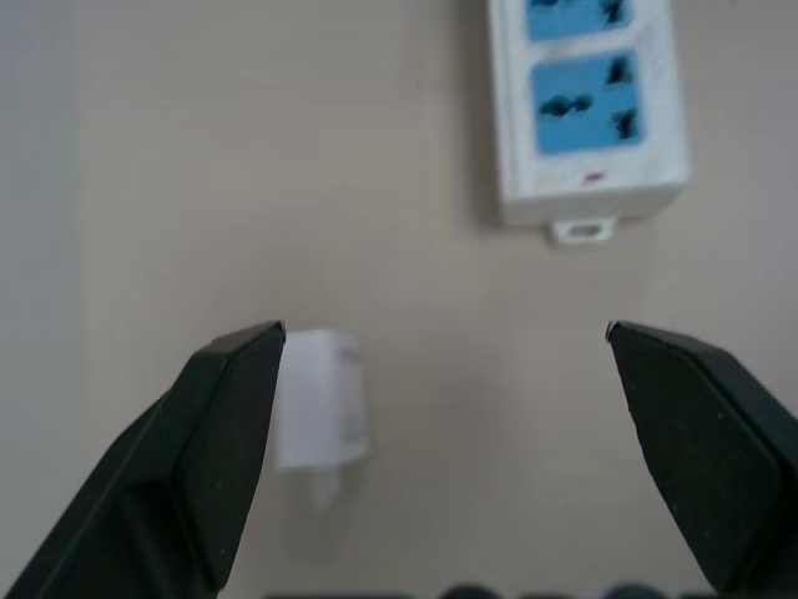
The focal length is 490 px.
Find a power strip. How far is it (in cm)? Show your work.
Position in the image: (594, 155)
Opposite edges: (497, 124), (683, 113)
Size in pixels = √((683 − 497)² + (124 − 113)²) = 186 px
Actual size ≈ 5.5 cm
Depth = focal length × actual size ÷ size in pixels = 490 × 5.5 ÷ 186 = 14.5 cm
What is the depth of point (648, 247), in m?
0.17
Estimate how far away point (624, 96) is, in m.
0.15
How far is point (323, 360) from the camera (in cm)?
17.2
